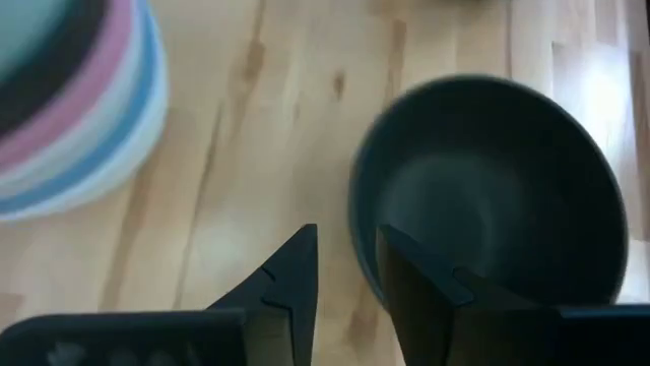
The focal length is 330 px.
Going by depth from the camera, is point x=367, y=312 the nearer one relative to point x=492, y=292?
no
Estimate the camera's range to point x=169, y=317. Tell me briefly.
About 34 mm from the camera.
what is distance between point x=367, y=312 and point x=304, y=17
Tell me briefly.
About 227 mm, straight-line.
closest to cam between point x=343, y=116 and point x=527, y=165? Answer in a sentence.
I'd say point x=527, y=165.
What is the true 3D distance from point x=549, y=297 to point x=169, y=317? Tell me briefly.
212 mm or so.
